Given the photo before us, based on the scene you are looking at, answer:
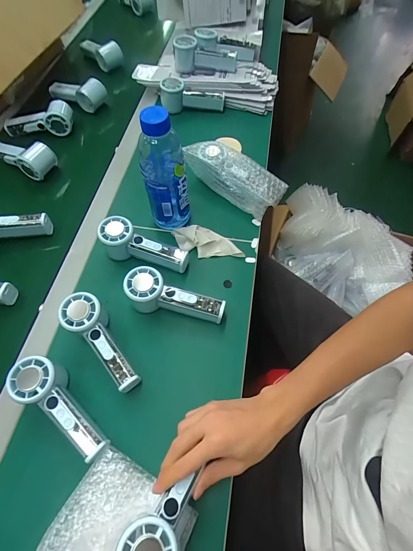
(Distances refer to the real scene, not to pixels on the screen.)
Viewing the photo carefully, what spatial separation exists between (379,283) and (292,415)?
0.66m

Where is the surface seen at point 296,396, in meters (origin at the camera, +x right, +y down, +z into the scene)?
(0.110, 0.147, 0.359)

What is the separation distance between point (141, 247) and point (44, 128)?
432 millimetres

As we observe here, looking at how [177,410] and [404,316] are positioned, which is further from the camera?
[177,410]

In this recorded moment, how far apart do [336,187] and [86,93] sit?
136.1 centimetres

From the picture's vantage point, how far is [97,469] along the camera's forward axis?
1.157 feet

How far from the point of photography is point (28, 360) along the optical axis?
38.5cm

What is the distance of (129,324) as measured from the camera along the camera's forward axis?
0.47 m

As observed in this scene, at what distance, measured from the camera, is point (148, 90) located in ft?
2.46

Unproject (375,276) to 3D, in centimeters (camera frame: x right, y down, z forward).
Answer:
(49.4, 0.3, 86.2)

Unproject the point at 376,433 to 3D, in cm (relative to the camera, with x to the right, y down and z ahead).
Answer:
(22.1, 20.5, 38.4)

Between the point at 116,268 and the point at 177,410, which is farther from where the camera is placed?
the point at 116,268

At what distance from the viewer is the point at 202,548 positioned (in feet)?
1.14

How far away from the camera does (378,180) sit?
59.25 inches

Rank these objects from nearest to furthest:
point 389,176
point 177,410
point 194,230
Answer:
point 177,410, point 194,230, point 389,176

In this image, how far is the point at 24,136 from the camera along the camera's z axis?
2.263 feet

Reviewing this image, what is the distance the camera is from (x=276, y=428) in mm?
346

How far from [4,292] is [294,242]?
725 millimetres

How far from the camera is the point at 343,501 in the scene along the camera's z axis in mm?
384

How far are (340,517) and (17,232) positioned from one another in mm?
662

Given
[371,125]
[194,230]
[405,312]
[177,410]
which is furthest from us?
[371,125]

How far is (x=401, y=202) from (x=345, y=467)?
154.7cm
